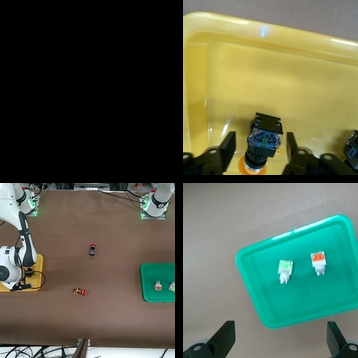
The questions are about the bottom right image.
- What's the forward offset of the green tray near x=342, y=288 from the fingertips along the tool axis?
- The approach-axis offset between the TCP and the green tray near x=342, y=288 is 0.293 meters.
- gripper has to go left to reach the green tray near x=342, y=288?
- No.
